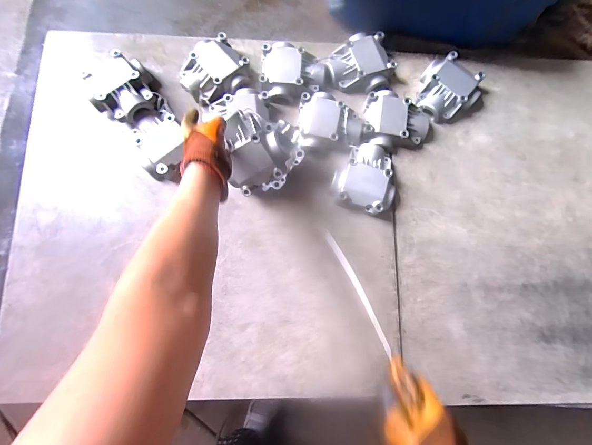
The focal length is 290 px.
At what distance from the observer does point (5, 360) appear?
0.562 metres

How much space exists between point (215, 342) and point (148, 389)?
0.451 metres

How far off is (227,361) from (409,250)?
0.439m

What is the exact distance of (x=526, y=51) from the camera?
2.539ft

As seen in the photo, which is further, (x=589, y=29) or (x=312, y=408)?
(x=312, y=408)

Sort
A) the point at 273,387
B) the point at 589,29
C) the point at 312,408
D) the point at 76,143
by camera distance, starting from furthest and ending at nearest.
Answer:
the point at 312,408
the point at 589,29
the point at 76,143
the point at 273,387

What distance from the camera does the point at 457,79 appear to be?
67.5 cm

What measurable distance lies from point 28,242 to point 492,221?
98.4 centimetres

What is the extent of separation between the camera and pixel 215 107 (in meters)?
0.663

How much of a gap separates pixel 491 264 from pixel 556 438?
2.963 ft

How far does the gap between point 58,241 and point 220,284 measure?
0.350 m

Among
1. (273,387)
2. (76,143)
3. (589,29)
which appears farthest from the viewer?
(589,29)

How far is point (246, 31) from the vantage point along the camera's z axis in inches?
28.94

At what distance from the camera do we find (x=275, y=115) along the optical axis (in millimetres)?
679

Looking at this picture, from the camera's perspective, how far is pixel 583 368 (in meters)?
0.614

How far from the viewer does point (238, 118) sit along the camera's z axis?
1.843ft

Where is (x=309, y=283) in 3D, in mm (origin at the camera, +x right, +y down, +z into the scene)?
(30, 131, 627)

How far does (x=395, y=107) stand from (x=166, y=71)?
1.768 feet

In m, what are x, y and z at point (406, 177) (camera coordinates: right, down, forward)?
(0.252, -0.103, 0.672)

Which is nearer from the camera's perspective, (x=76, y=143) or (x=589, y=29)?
(x=76, y=143)

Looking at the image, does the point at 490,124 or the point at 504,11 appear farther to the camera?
the point at 490,124

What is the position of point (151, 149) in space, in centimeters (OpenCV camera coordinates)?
(-30.4, -15.4, 62.2)

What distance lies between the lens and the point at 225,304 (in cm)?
60.1
